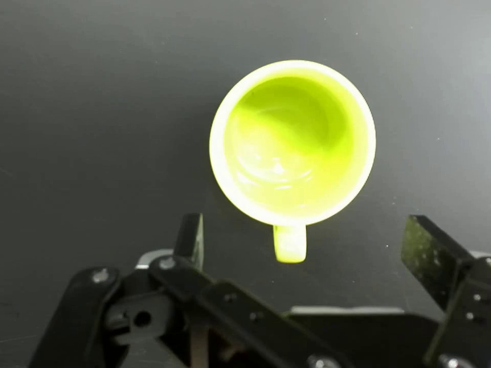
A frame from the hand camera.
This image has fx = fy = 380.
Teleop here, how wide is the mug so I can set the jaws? 0.09 m.
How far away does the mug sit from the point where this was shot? 0.29 m.
